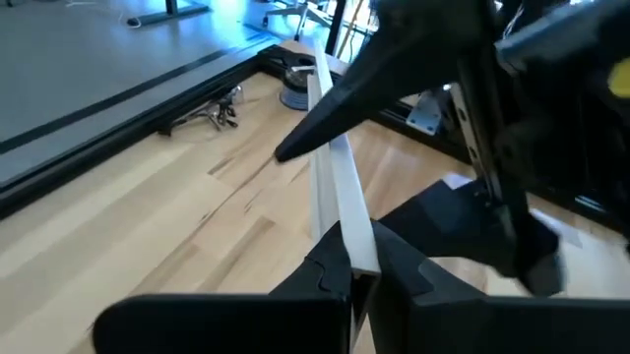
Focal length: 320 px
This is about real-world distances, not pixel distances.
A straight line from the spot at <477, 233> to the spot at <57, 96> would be 211 cm long.
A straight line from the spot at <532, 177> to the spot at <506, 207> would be 3 cm long.
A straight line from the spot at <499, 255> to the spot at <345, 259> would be 12 cm long.
